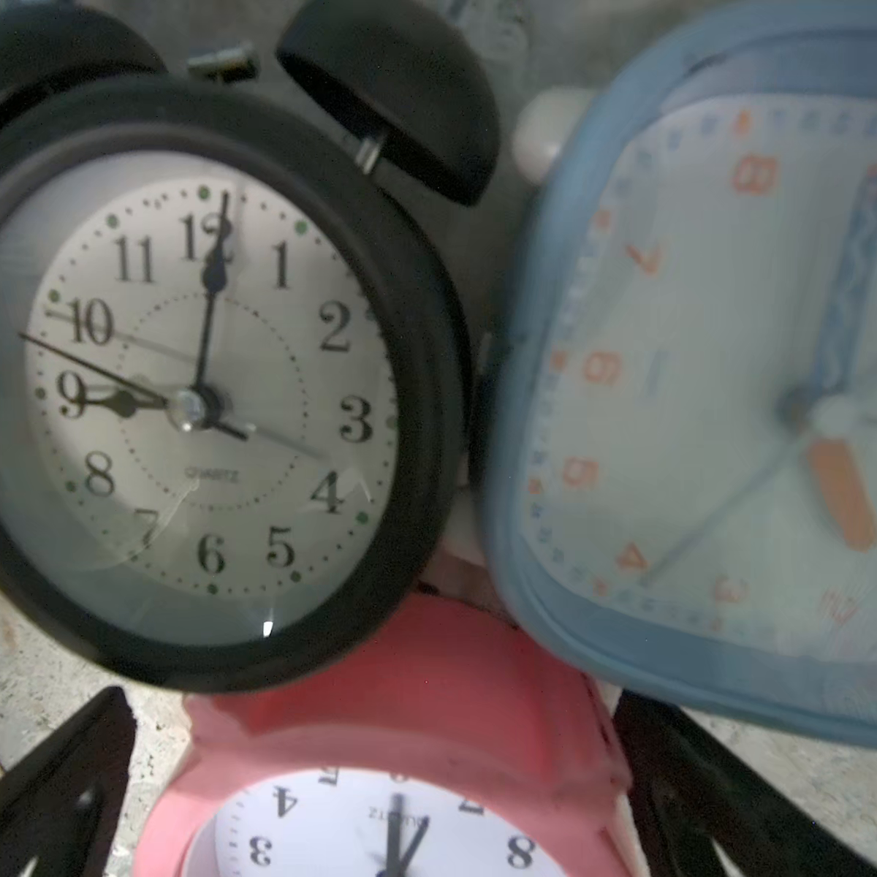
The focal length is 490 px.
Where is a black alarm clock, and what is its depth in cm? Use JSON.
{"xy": [189, 351], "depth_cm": 7.4}
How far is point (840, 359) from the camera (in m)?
0.07
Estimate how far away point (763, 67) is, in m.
0.06
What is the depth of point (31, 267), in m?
0.07
